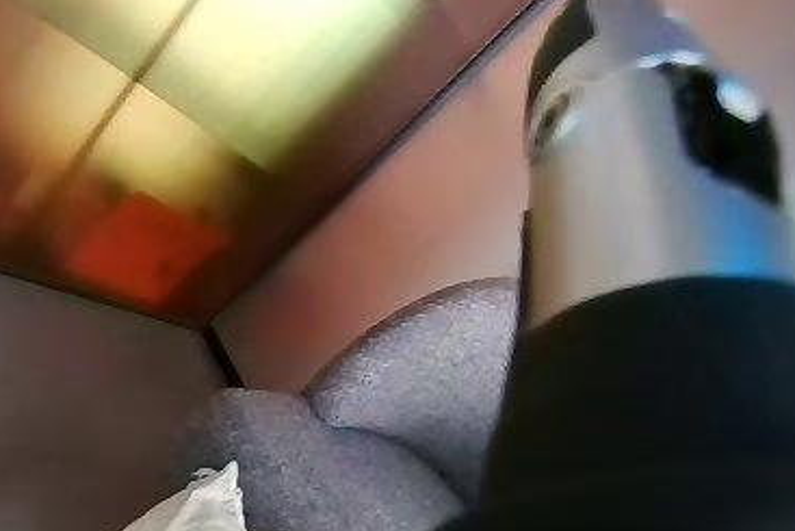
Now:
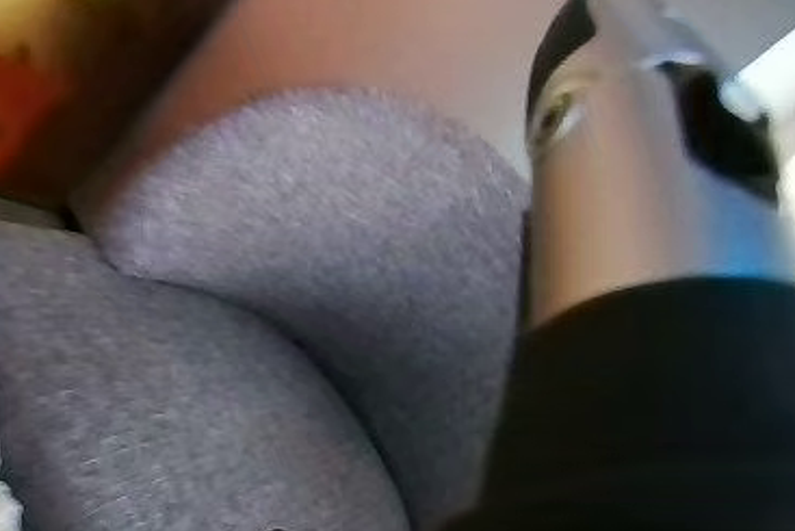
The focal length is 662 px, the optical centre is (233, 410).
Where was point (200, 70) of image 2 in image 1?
[339, 225]
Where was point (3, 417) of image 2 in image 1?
out of view
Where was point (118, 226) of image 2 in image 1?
[329, 390]
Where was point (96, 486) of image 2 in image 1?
out of view
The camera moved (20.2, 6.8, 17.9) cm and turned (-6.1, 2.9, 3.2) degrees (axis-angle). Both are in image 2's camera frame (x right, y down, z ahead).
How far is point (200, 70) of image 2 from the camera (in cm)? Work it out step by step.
In image 1: (339, 225)
Lens distortion: small
Corrected for the turn = (339, 225) rotated by (6.1, -2.9, -3.2) degrees = (295, 143)
Disparity in x = 295 - 200 = 95 px
Pixels from centre = 295 - 233 = 62 px
Depth = (focal length * move right - pixels from centre * move ahead) / disparity = (662 * 20.2 - 62 * 17.9) / 95 = (13372.4 - 1109.8) / 95 = 12262.6 / 95 = 129.1 cm
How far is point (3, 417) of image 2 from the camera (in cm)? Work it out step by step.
In image 1: out of view, so can't triangulate
Depth by eye: about 53.9 cm
